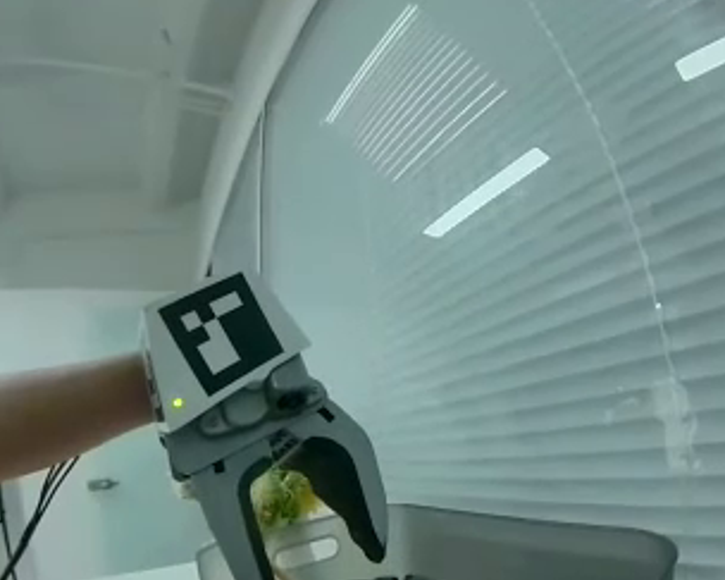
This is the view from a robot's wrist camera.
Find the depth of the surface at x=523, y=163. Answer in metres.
About 0.347 m.

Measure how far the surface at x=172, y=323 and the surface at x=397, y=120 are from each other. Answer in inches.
About 19.8 in.

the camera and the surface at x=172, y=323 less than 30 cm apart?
Yes.

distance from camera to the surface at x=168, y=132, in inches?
About 102.6 in.

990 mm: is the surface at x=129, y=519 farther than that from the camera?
Yes.

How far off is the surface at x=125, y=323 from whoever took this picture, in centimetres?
About 267.7 cm.

